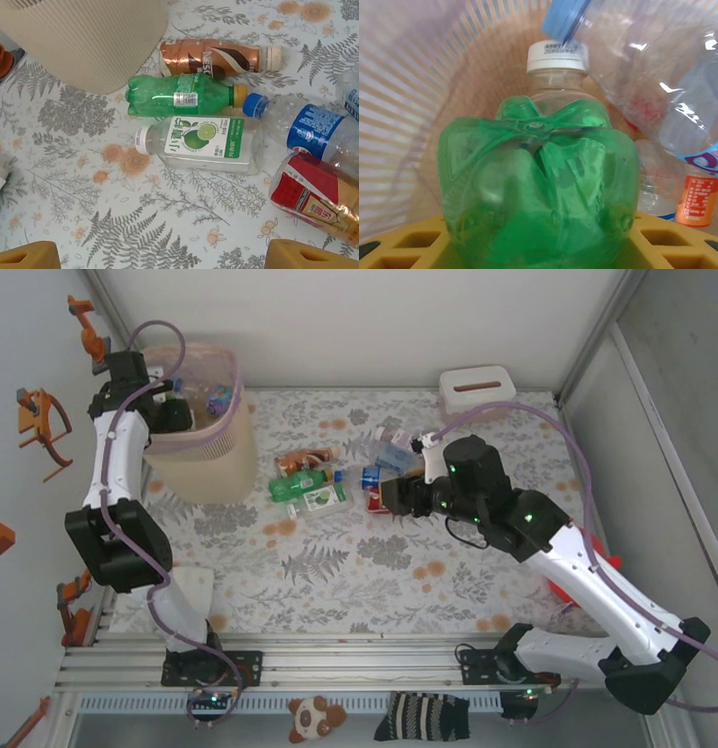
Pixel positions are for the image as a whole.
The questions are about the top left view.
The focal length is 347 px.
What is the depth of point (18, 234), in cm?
49.4
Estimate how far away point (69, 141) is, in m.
0.546
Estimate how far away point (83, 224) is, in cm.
46.5
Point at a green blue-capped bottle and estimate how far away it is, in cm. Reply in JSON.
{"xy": [182, 95], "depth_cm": 44.1}
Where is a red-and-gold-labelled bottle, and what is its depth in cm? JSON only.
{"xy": [326, 203], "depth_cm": 32.0}
